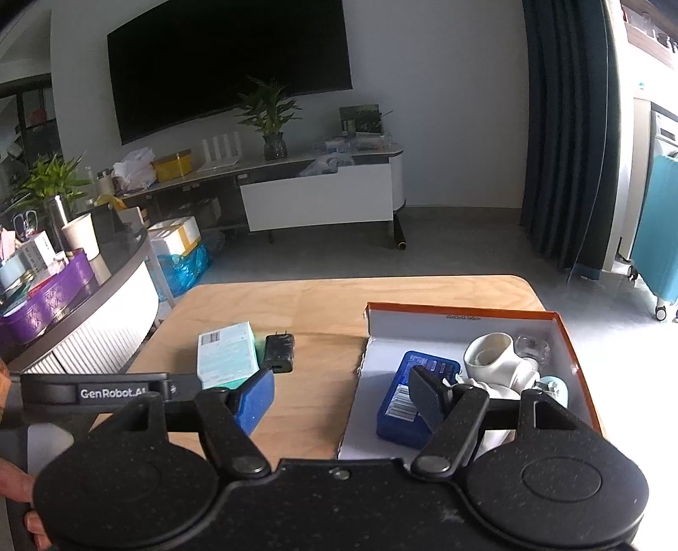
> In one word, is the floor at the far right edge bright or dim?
Bright
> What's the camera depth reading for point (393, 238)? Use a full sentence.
Point (393, 238) sits 55.8 inches from the camera.
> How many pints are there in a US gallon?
There are 8 pints in a US gallon.
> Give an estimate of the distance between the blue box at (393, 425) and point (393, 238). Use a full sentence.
The blue box at (393, 425) and point (393, 238) are 49.1 inches apart.
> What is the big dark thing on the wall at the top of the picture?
A flat-screen TV
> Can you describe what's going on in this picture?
A black gripper reaches over a light wooden table holding a small carton, a black object and a shallow open box with a blue item and white pieces inside. Behind it is a living room with a large wall-mounted TV, a low cabinet with a plant on it and a dark curtain. Another table on the left is crowded with a plant and various small items.
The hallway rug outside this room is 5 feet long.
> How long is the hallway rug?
The hallway rug is 5 feet long.
